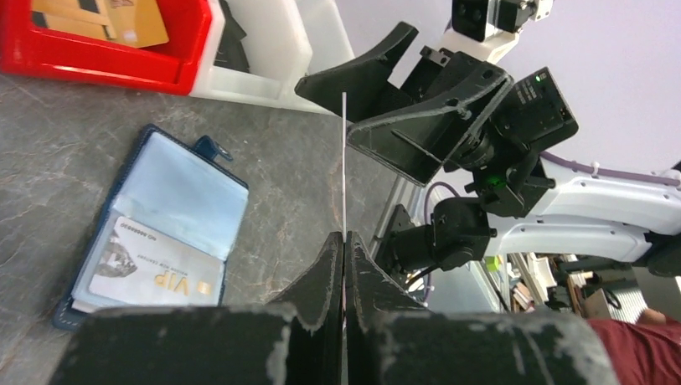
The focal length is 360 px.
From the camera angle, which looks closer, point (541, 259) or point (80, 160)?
point (80, 160)

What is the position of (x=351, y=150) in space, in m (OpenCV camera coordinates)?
(0.017, -0.066, 0.565)

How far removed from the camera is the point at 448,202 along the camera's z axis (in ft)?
1.644

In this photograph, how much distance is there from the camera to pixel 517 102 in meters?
0.322

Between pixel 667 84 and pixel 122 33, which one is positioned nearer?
pixel 122 33

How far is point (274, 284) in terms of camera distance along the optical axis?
0.349 m

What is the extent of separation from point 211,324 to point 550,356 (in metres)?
0.031

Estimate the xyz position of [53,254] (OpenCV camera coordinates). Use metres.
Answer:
(-0.170, 0.037, 0.217)

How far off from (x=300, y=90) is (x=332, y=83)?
0.028 metres

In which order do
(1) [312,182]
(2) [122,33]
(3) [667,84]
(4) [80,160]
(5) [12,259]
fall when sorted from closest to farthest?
1. (5) [12,259]
2. (4) [80,160]
3. (2) [122,33]
4. (1) [312,182]
5. (3) [667,84]

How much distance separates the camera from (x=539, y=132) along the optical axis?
32.7cm

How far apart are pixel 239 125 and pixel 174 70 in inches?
4.05

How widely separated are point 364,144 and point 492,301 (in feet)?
2.719

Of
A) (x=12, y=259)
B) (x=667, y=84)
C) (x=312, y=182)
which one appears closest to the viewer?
(x=12, y=259)

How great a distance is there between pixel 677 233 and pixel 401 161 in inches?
14.77

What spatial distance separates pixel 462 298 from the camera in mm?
747

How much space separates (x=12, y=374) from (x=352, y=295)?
21.1 cm

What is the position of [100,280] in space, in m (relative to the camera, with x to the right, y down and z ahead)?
(-0.145, 0.053, 0.220)

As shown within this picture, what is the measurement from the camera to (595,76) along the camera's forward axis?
606 mm

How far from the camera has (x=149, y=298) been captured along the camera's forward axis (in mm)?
240

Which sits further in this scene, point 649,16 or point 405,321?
point 649,16

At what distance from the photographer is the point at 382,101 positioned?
0.333 metres

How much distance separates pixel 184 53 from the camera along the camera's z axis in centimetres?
28.7
